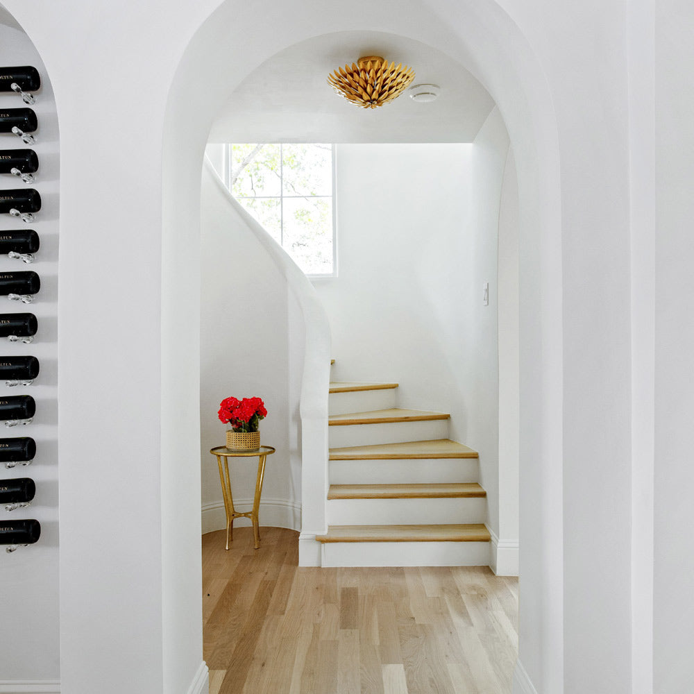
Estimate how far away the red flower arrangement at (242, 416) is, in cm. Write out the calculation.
Edges: (217, 413), (267, 413)
Actual size ≈ 30.7 cm
Size in the image = 267 - 217 = 50 px
Focal length ≈ 620 px
Depth = focal length * actual size / size in the image = 620 * 30.7 / 50 = 380.7 cm
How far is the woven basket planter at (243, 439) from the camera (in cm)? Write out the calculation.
Edges: (226, 440), (260, 441)
Actual size ≈ 21.2 cm
Size in the image = sqrt((260 - 226)^2 + (441 - 440)^2) = 34 px
Depth = focal length * actual size / size in the image = 620 * 21.2 / 34 = 386.6 cm
